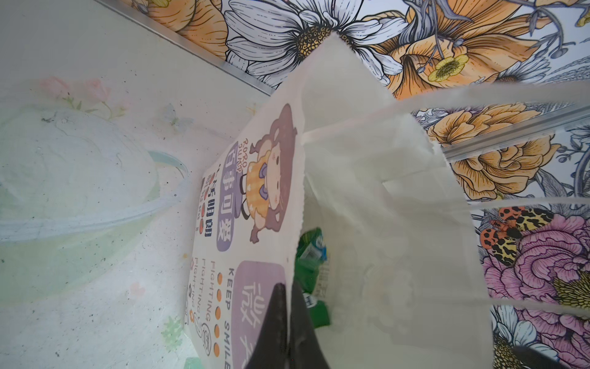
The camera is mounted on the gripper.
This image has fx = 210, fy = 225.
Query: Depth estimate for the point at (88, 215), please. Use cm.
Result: around 23.8 cm
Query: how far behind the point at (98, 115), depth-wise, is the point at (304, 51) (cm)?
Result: around 13.5 cm
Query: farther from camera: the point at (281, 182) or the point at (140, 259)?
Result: the point at (140, 259)
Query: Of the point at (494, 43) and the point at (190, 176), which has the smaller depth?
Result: the point at (190, 176)
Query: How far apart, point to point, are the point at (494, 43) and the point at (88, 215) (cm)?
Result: around 66.7 cm
